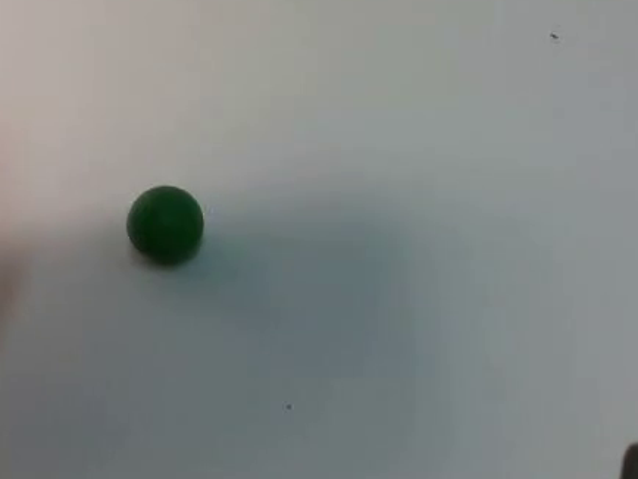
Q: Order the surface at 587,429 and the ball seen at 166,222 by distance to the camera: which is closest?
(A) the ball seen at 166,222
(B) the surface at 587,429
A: (B) the surface at 587,429
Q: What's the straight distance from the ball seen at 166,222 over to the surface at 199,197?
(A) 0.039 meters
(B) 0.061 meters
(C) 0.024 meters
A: (B) 0.061 meters
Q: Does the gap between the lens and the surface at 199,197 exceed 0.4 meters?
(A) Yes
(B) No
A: (A) Yes
